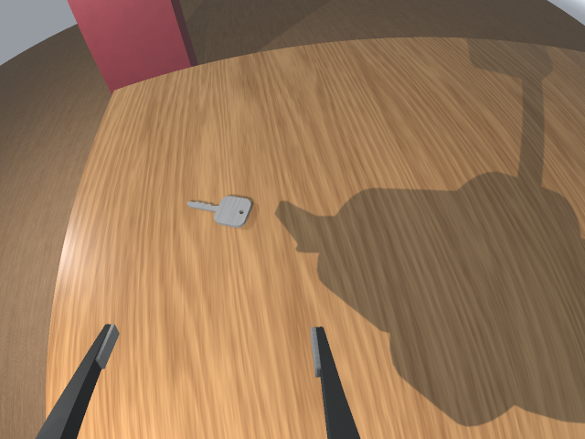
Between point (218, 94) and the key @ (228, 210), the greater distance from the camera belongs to point (218, 94).
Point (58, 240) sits 45.7 inches from the camera.
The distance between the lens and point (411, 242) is 9.4 inches.
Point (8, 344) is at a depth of 35.1 inches.
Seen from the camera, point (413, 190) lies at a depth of 10.5 inches.
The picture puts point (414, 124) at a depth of 12.3 inches.
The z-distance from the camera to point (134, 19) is 45.5 inches.
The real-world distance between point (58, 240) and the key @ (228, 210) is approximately 52.6 inches.
